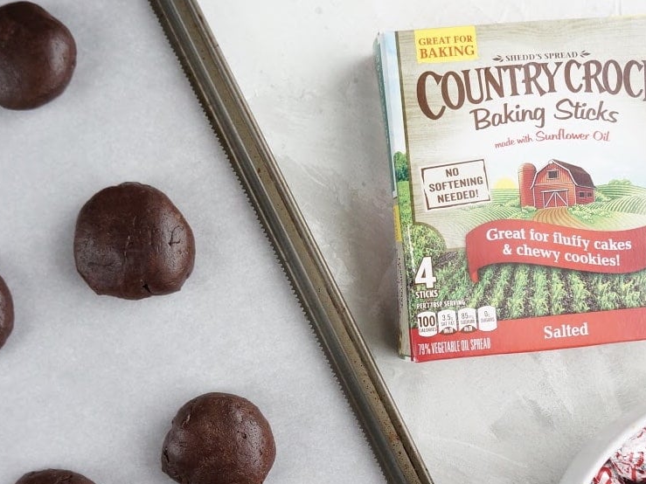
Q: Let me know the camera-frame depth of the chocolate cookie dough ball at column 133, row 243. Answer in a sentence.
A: The scene depth at the chocolate cookie dough ball at column 133, row 243 is 43.4 cm.
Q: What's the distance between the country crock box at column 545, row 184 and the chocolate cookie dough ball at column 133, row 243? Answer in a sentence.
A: The distance of the country crock box at column 545, row 184 from the chocolate cookie dough ball at column 133, row 243 is about 16.1 cm.
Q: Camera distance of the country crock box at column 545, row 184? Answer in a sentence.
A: The country crock box at column 545, row 184 is at a depth of 45.2 cm.
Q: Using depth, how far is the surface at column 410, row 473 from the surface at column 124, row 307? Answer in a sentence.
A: Between the surface at column 410, row 473 and the surface at column 124, row 307, the distance is 12.9 cm.
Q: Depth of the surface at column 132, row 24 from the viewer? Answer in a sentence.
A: The estimated depth of the surface at column 132, row 24 from the camera is 45.1 cm.
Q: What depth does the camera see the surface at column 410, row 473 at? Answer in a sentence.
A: Seen from the camera, the surface at column 410, row 473 lies at a depth of 44.9 cm.
